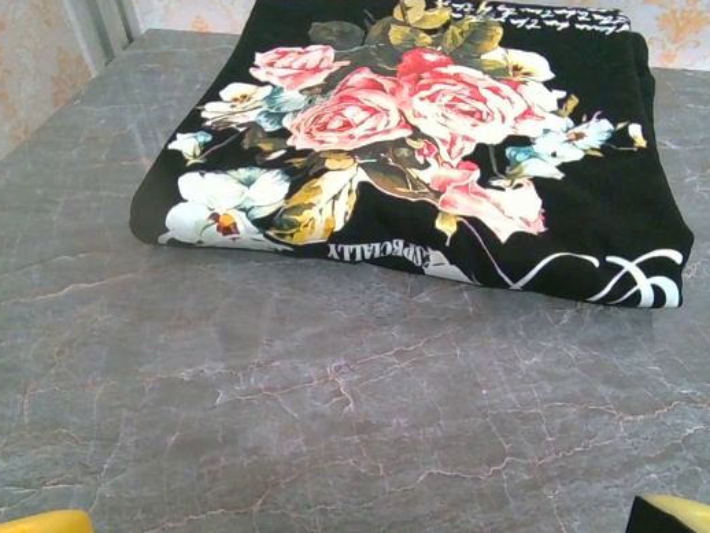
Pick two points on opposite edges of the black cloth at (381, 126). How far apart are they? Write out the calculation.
True span ≈ 22.9 cm
Edges: (199, 102), (660, 163)
Apparent span = √((660 − 199)² + (163 − 102)²) = 465 px
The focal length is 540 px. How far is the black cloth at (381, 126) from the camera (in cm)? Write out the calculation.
Depth = focal length × true span / apparent span = 540 × 22.9 / 465 = 26.6 cm
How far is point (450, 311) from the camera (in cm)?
22.5
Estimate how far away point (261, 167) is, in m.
0.245
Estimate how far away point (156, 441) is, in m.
0.188
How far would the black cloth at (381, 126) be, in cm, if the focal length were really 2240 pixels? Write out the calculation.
Depth = focal length × true span / apparent span = 2240 × 22.9 / 465 = 110.3 cm
